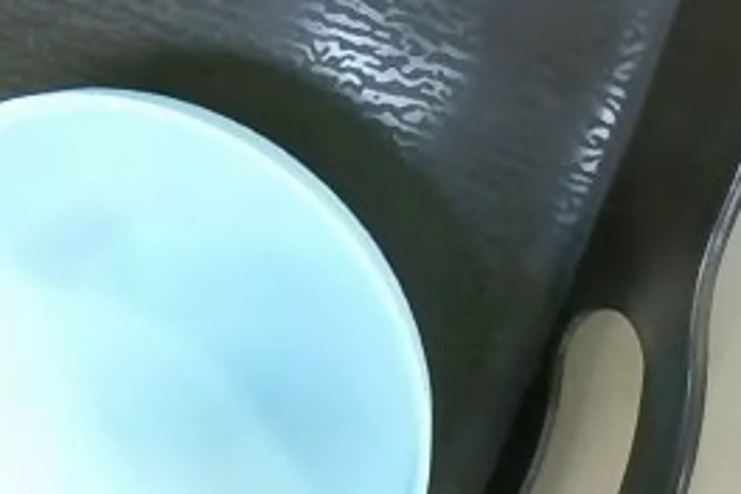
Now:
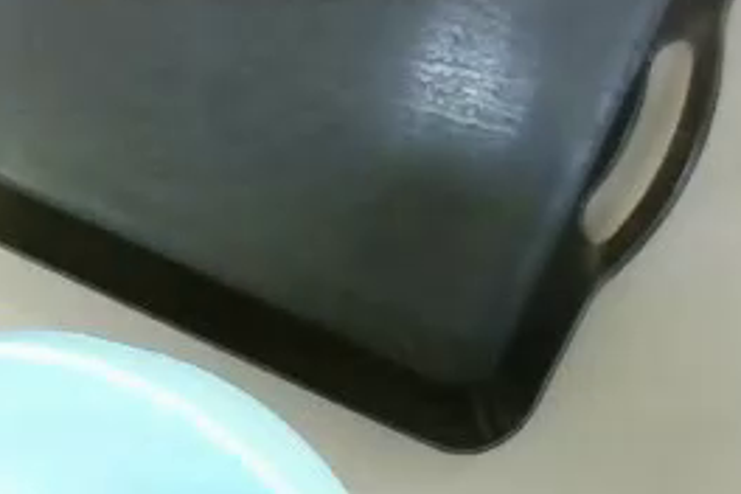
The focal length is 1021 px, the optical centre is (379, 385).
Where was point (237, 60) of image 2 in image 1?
out of view
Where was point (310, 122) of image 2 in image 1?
hidden
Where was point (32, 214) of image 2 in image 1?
out of view
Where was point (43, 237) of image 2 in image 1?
out of view
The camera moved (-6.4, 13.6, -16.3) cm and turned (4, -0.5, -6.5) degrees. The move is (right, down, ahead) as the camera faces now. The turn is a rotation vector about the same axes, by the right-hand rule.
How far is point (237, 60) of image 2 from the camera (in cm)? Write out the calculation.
Match in image 1: out of view, so can't triangulate
Depth ≈ 40.4 cm
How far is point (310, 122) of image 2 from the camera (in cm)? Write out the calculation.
Match in image 1: hidden, so can't triangulate
Depth ≈ 40.6 cm
